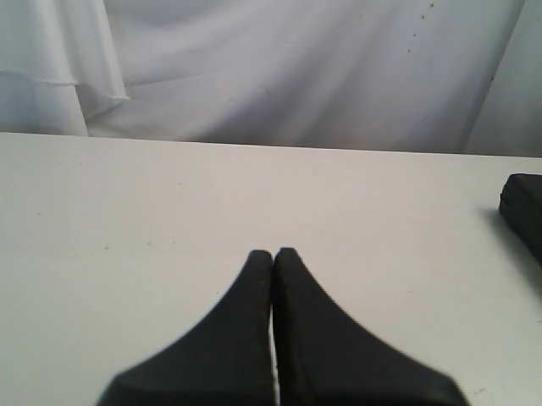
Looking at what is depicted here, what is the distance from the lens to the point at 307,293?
8.9 cm

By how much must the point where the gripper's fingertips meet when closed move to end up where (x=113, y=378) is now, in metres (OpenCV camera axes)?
(-0.116, 0.111, 0.190)

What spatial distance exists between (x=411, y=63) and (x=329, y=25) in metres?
0.167

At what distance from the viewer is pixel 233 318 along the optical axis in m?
0.080

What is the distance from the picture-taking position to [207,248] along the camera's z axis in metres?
0.452

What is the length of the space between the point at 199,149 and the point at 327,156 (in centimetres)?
20.6

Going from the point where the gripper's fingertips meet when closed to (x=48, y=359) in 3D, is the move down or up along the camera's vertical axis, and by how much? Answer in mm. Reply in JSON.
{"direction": "down", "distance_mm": 104}

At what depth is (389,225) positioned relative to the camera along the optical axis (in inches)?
19.92

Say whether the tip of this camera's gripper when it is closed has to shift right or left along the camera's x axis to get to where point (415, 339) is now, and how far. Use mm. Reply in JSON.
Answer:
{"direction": "right", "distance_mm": 122}

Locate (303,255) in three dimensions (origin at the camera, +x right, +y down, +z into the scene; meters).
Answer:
(0.037, 0.076, 0.449)

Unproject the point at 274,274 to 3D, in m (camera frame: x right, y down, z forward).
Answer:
(0.001, 0.022, 0.101)

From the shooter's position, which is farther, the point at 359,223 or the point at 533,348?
the point at 359,223

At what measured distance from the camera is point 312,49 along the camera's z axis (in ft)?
2.448

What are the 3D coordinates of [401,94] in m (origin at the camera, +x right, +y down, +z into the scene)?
(0.252, -0.171, 0.796)

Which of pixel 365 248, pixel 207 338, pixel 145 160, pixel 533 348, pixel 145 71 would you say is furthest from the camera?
pixel 145 71

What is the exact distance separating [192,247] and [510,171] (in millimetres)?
507

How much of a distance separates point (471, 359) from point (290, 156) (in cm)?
39.5

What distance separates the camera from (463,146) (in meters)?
0.848

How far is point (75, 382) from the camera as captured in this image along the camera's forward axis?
31.0cm

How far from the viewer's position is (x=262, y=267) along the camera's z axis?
10.3cm

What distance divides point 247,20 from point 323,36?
0.448ft

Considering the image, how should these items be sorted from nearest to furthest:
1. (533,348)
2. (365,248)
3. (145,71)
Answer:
(533,348) → (365,248) → (145,71)

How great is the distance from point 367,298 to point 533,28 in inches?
22.99

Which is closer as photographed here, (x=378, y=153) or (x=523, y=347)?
(x=523, y=347)

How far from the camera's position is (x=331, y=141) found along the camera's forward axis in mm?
851

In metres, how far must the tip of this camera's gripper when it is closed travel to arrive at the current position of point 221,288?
0.293

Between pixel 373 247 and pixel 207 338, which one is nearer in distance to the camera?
pixel 207 338
